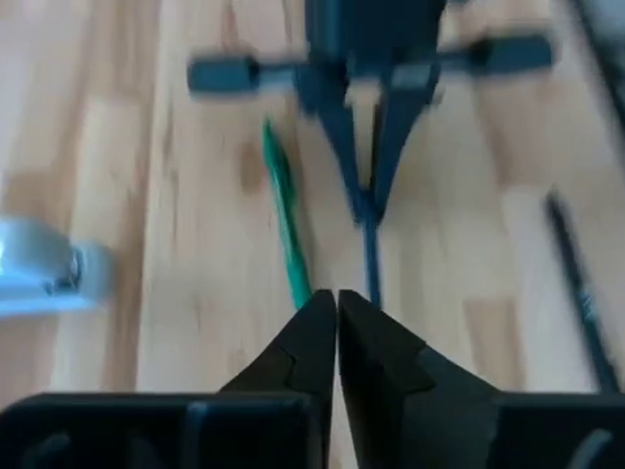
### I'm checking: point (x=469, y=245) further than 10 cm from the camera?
yes

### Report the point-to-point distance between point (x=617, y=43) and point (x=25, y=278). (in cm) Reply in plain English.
They're about 41.1 cm apart.

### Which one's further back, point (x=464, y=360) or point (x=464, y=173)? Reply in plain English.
Probably point (x=464, y=173).

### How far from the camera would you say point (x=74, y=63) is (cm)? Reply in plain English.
About 28.5 cm from the camera.

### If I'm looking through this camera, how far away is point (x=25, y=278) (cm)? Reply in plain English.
Its depth is about 18.7 cm.

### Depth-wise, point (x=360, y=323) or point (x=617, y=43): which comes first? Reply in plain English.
The closer one is point (x=360, y=323).

